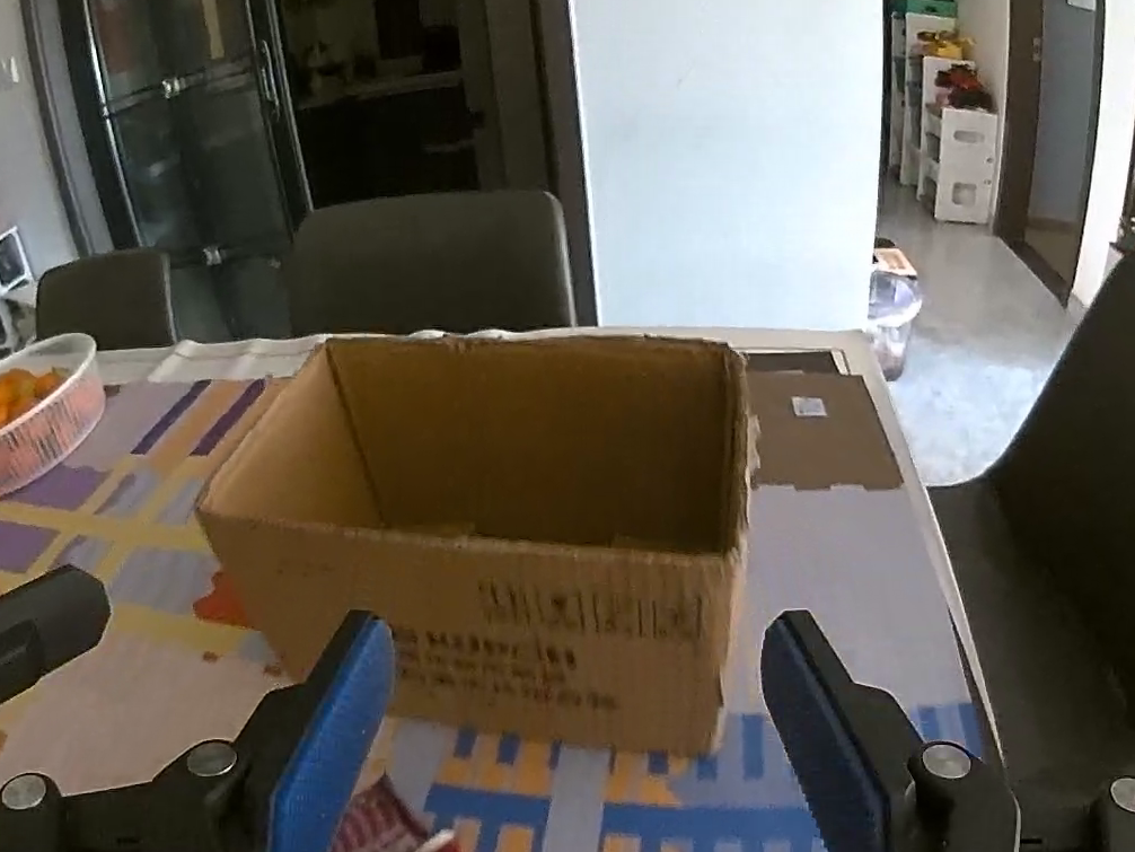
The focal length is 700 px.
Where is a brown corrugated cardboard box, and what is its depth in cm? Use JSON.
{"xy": [539, 509], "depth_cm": 42.2}
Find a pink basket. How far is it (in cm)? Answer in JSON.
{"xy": [12, 457], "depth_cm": 54.0}
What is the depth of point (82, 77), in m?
1.420
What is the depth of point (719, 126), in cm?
124.5
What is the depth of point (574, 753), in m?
0.323
